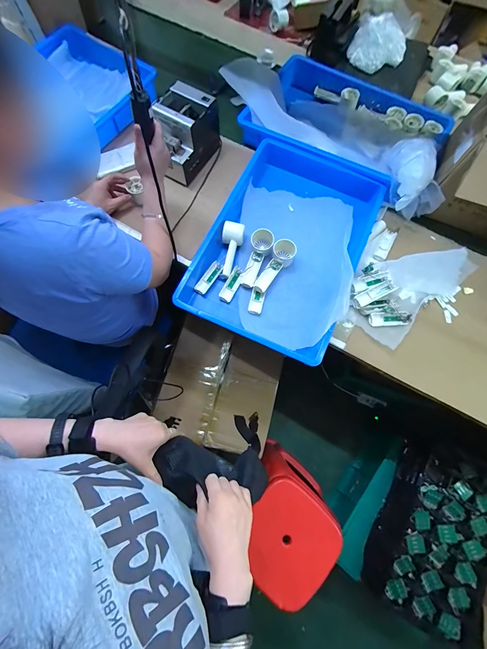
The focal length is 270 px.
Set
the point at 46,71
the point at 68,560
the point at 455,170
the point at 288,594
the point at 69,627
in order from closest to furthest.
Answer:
the point at 69,627
the point at 68,560
the point at 46,71
the point at 455,170
the point at 288,594

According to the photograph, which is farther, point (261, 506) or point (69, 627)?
point (261, 506)

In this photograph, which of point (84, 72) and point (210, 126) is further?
point (84, 72)

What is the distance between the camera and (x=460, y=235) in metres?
0.785

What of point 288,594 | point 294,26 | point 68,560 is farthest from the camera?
point 294,26

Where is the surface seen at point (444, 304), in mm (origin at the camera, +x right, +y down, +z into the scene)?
(523, -51, 715)

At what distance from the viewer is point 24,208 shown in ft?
1.391

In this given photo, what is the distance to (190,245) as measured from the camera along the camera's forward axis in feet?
2.575

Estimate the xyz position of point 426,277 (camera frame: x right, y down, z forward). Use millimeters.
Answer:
(472, -120, 705)

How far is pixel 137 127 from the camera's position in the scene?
52.9 centimetres

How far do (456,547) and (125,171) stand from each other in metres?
1.544

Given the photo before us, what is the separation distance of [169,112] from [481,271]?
92.4 cm

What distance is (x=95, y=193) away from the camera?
27.67 inches

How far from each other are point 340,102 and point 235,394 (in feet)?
3.414

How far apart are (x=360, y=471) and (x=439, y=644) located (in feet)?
1.955

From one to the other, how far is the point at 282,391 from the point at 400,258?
34.81 inches

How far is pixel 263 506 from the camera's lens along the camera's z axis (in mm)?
831

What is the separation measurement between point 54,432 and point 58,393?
19.4 centimetres

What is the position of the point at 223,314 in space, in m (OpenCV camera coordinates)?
(-0.053, -0.027, 0.719)

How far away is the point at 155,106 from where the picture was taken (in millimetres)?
682

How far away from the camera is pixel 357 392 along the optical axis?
131.8 centimetres

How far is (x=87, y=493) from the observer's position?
9.58 inches
